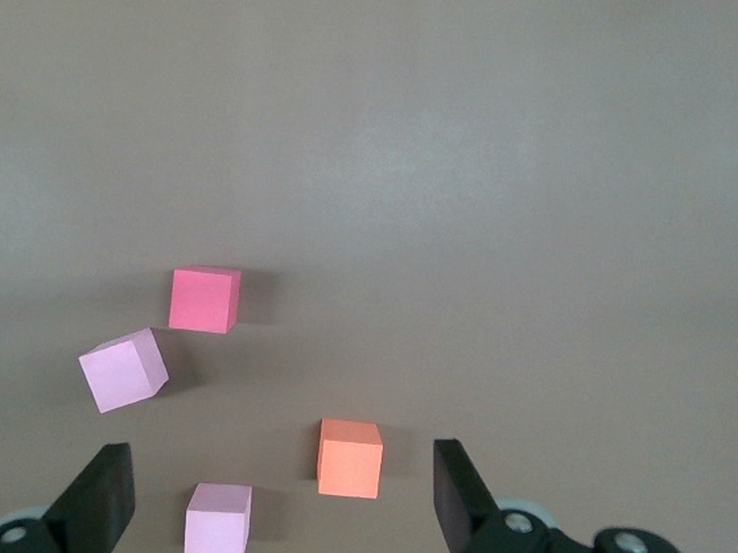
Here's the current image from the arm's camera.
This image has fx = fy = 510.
**Question:** What side-to-side motion aligns the claw with the purple block at (219, 507)? Use centimetres. Number only. Use signs: + is left.
**Answer:** 9.2

**Question:** how far forward along the gripper's axis is the orange block at (349, 445) relative to the finger tips
Use centimetres. Number only.
**Answer:** 34.9

**Question:** Distance of the pink cube at (126, 372) from the gripper fingertips? Use centimetres. Number only.
**Answer:** 40.6

**Question:** Looking at the image, is the orange block at (349, 445) situated on the gripper's left or right?
**Answer:** right

